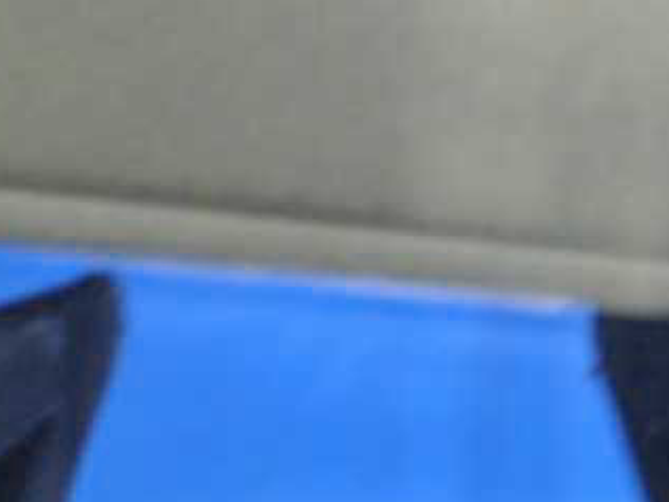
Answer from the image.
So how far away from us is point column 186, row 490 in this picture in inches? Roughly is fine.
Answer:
16
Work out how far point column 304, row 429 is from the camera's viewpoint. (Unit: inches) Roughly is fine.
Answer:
16
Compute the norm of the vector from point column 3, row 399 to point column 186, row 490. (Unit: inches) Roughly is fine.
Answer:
11
